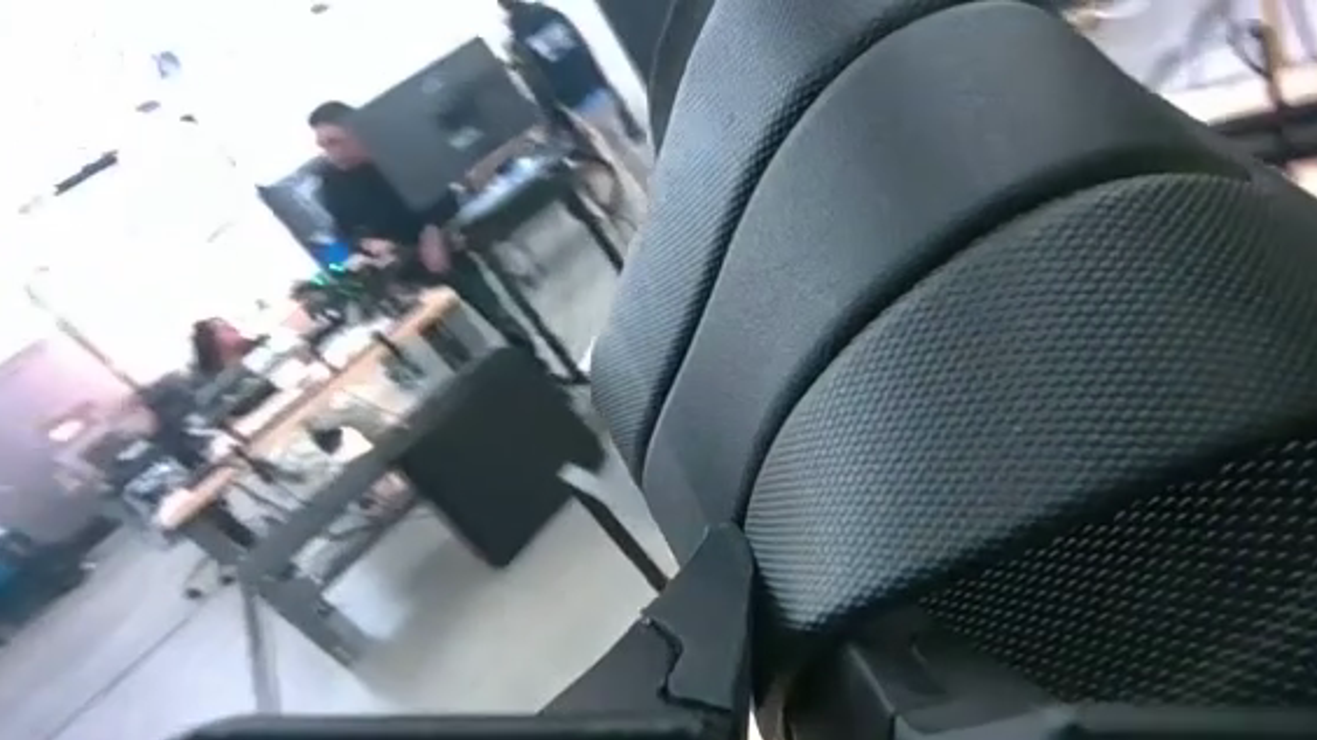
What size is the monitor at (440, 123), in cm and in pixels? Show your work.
Real size: about 65.1 cm
Endpoints: (380, 170), (508, 73)
Size in the image = sqrt((508 - 380)^2 + (170 - 73)^2) = 161 px
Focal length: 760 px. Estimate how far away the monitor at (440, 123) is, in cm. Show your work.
Depth = focal length * real size / size in the image = 760 * 65.1 / 161 = 307.3 cm
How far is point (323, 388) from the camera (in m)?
2.705
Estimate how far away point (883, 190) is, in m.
0.094
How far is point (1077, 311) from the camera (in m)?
0.079
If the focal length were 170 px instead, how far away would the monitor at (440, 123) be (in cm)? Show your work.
Depth = focal length * real size / size in the image = 170 * 65.1 / 161 = 68.7 cm
